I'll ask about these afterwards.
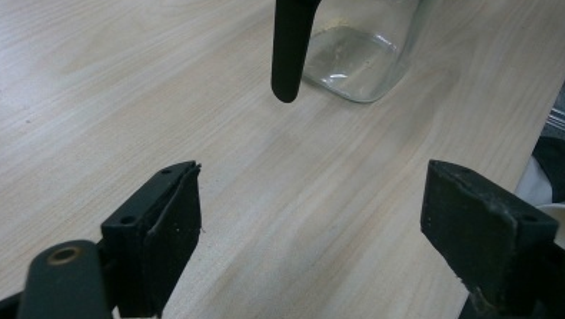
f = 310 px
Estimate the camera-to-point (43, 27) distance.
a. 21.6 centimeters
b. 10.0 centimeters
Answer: a. 21.6 centimeters
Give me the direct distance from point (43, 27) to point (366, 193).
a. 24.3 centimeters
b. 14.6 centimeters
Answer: a. 24.3 centimeters
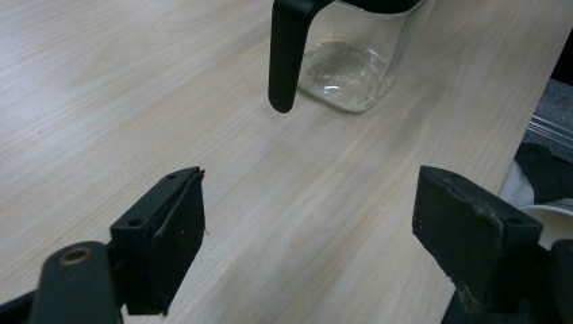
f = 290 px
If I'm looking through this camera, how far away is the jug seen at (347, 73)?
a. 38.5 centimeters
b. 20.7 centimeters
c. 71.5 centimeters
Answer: b. 20.7 centimeters
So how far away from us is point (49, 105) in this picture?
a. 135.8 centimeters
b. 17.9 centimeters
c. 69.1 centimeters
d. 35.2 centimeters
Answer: b. 17.9 centimeters
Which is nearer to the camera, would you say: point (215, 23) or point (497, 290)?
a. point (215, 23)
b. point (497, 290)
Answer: b. point (497, 290)
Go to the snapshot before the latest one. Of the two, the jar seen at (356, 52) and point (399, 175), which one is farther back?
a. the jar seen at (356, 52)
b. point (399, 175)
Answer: a. the jar seen at (356, 52)
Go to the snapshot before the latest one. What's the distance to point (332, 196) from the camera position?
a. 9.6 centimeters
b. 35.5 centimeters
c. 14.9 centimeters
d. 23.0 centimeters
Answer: c. 14.9 centimeters
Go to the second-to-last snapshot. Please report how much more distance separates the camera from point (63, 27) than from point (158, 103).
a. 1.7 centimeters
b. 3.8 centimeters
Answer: b. 3.8 centimeters
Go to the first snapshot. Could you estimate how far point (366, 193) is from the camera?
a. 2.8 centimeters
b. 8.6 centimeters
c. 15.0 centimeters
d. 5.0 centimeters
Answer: c. 15.0 centimeters
